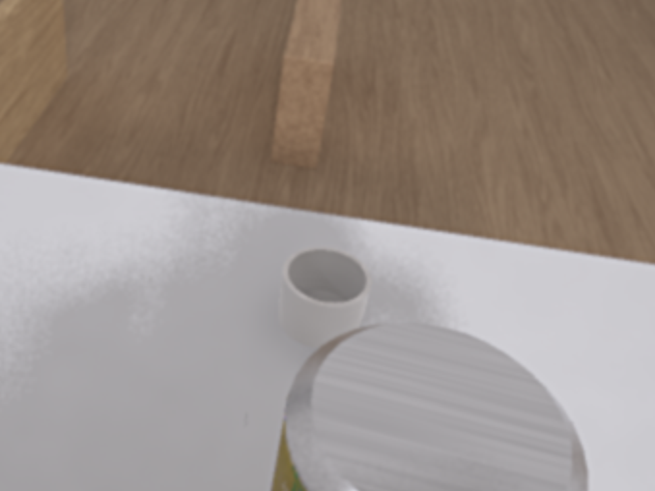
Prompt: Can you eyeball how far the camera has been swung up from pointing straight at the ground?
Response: 51 degrees.

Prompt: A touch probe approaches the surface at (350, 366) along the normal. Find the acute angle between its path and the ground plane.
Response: 90 degrees.

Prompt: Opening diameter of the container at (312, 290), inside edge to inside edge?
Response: 3 centimeters.

